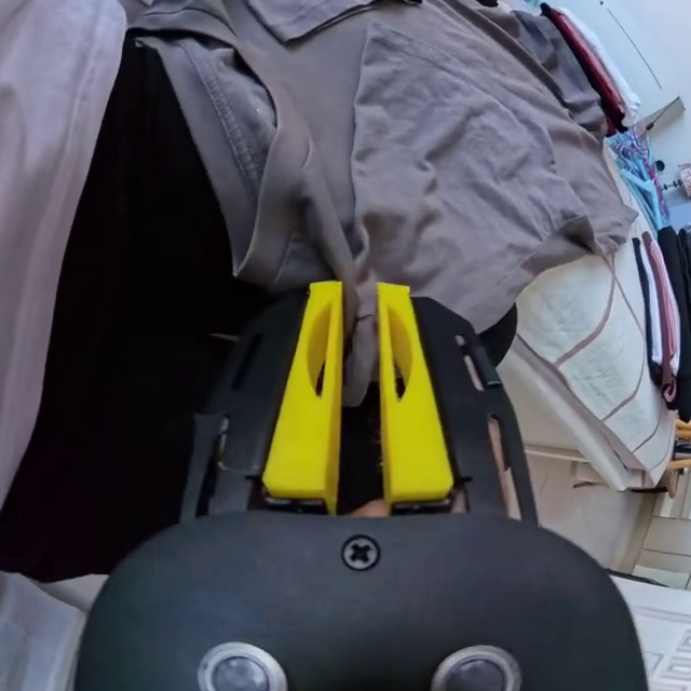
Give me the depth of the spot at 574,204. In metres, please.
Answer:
Close to 0.246 m.
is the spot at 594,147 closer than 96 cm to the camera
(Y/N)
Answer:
Y.
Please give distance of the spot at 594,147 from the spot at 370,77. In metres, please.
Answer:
Around 0.534 m, point to point.
